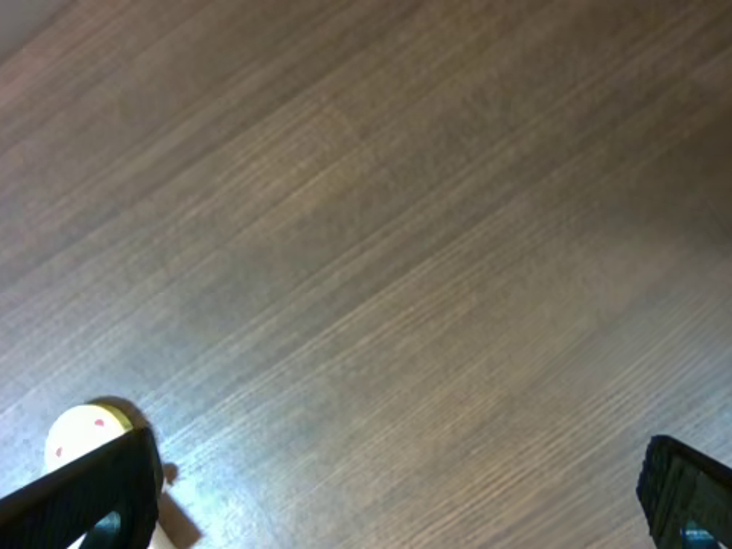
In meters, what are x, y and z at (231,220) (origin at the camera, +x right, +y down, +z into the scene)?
(-0.076, -0.031, 0.289)

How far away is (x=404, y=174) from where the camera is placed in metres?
0.275

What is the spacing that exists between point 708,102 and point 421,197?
0.163 meters

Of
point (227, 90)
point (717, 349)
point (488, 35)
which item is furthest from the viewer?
point (227, 90)

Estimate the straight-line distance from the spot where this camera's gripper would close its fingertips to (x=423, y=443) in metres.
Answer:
0.180

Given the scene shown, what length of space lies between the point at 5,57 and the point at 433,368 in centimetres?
31.7

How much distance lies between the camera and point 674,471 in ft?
0.260

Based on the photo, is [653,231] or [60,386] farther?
[60,386]

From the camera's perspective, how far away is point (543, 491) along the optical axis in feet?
0.829

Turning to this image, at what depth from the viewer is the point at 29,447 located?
30.1 centimetres

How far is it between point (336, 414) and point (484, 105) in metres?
0.189

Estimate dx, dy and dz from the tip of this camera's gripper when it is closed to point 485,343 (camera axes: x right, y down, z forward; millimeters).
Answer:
(57, 3, 168)

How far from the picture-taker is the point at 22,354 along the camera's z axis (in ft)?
1.001

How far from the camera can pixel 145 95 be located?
0.302 meters

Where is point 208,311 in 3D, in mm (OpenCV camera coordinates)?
(-88, 21, 288)

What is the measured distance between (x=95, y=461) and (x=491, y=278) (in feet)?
0.707

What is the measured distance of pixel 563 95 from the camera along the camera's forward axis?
263 millimetres

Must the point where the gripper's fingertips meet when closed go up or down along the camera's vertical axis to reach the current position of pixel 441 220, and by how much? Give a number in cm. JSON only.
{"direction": "up", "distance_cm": 6.4}

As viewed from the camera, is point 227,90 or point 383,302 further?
point 227,90

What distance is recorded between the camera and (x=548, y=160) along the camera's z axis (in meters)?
0.262

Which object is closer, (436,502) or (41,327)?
(436,502)

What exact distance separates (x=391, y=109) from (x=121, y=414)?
229 millimetres

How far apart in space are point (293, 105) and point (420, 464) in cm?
21.2

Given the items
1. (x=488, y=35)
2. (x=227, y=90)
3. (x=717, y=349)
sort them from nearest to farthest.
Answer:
(x=717, y=349), (x=488, y=35), (x=227, y=90)

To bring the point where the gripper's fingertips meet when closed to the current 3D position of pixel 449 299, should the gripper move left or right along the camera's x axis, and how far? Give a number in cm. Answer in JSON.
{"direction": "right", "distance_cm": 3.8}

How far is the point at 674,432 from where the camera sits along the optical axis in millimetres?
243

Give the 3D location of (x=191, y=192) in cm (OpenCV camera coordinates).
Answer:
(-9.9, -4.7, 29.4)
